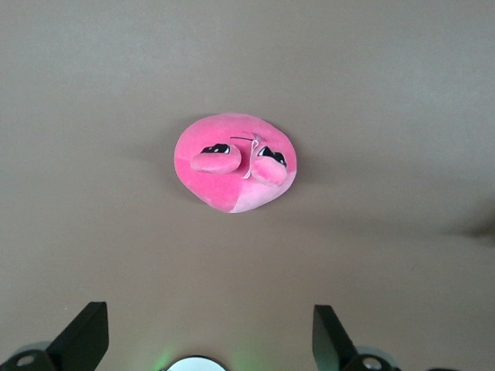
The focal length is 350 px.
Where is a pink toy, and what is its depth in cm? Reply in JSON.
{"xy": [234, 160], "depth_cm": 42.1}
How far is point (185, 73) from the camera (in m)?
0.56
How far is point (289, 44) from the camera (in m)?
0.55
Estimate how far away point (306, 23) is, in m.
0.54
